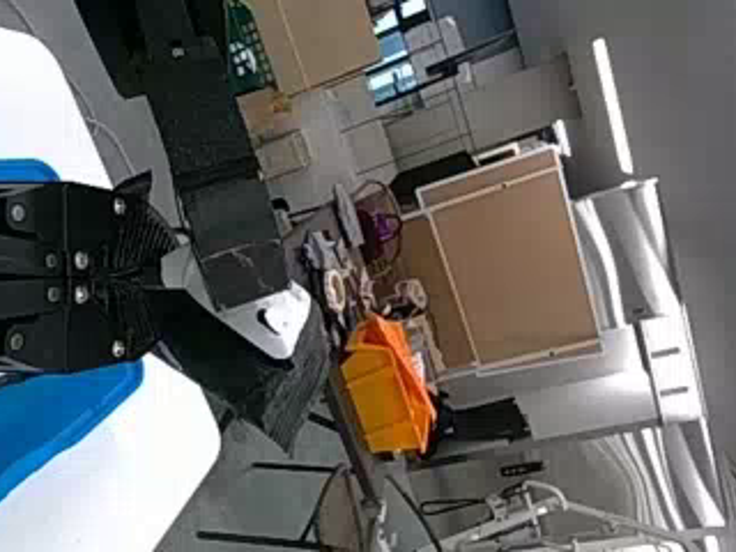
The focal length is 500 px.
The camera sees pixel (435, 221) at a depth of 354.9 cm.
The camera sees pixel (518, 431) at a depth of 500.3 cm.
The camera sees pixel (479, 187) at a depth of 348.0 cm.
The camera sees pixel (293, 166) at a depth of 347.8 cm.
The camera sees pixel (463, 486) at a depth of 492.8 cm.
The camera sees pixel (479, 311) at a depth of 366.6 cm.
